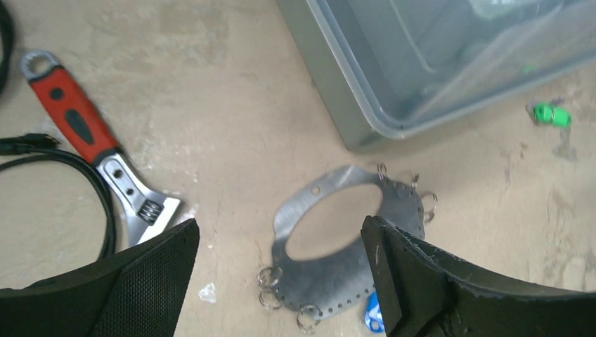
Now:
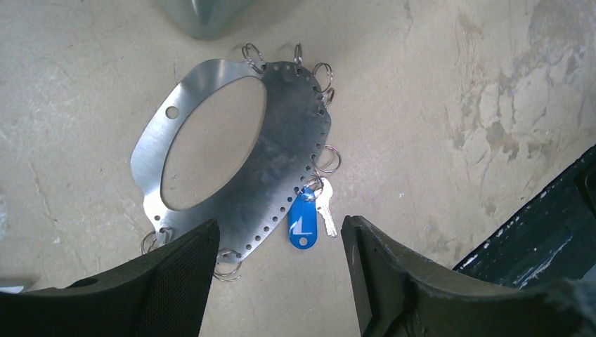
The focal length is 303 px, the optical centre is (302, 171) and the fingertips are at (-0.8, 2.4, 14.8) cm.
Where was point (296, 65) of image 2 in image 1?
[411, 188]
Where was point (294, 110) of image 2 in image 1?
[399, 219]
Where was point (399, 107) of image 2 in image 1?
[484, 247]
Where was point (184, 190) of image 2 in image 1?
[302, 246]
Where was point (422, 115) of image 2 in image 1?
[504, 261]
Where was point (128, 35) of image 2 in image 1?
[308, 135]
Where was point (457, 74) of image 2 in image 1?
[544, 238]
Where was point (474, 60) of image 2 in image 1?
[563, 231]
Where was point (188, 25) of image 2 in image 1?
[348, 142]
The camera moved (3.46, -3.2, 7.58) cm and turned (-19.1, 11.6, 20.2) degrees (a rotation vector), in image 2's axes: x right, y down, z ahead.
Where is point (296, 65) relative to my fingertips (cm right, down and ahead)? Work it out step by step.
Same point in image 1: (411, 188)
Lens distortion: small
With the camera's turn undone = (411, 188) rotated by (19.1, -11.6, -20.2) degrees = (332, 59)
Shift in x = 332 - 296 = 36 px
Pixels from centre = 332 - 302 = 30 px
Depth = (focal length × move right - pixels from centre × move ahead) / shift = (303 × 3.46 - 30 × 7.58) / 36 = (1048.38 - 227.4) / 36 = 820.98 / 36 = 22.8 cm
Right of the camera = (x - centre x) × depth / focal length = (296 - 302) × 22.8 / 303 = -0.5 cm
Down from the camera = (y - centre y) × depth / focal length = (65 - 171) × 22.8 / 303 = -8.0 cm
From the fingertips = (right, down, depth) - fingertips = (-0.5, -8.0, 22.8) - (-0.8, 2.4, 14.8) = (0.3, -10.4, 8.0) cm
If I closed now, would that point be between the fingertips? no
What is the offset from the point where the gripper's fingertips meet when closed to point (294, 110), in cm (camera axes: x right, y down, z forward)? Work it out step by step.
Same point in image 1: (399, 219)
Lens distortion: small
With the camera's turn undone = (399, 219) rotated by (19.1, -11.6, -20.2) degrees = (329, 94)
Shift in x = 329 - 294 = 35 px
Pixels from centre = 329 - 302 = 27 px
Depth = (focal length × move right - pixels from centre × move ahead) / shift = (303 × 3.46 - 27 × 7.58) / 35 = (1048.38 - 204.66) / 35 = 843.72 / 35 = 24.1 cm
Right of the camera = (x - centre x) × depth / focal length = (294 - 302) × 24.1 / 303 = -0.6 cm
Down from the camera = (y - centre y) × depth / focal length = (110 - 171) × 24.1 / 303 = -4.9 cm
From the fingertips = (right, down, depth) - fingertips = (-0.6, -4.9, 24.1) - (-0.8, 2.4, 14.8) = (0.2, -7.3, 9.3) cm
If I closed now, would that point be between the fingertips? no
